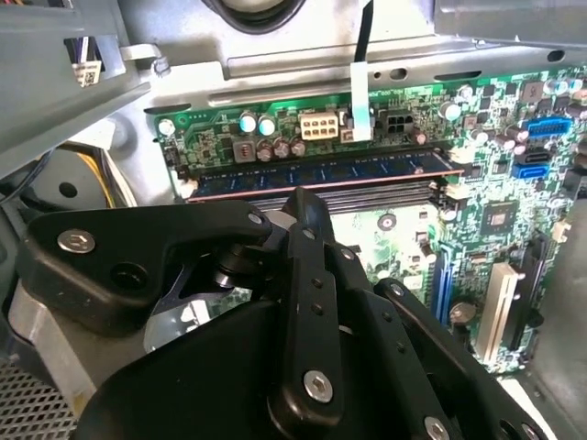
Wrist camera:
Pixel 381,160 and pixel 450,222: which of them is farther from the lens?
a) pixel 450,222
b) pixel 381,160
a

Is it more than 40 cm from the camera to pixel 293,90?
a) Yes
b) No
b

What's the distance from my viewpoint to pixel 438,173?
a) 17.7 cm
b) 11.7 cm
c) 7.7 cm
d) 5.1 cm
a

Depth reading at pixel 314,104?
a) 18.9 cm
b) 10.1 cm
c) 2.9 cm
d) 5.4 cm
a

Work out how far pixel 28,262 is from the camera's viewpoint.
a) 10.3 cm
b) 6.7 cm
b

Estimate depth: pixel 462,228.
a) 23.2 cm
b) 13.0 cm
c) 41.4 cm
a

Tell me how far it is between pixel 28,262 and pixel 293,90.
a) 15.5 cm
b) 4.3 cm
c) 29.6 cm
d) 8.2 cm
a

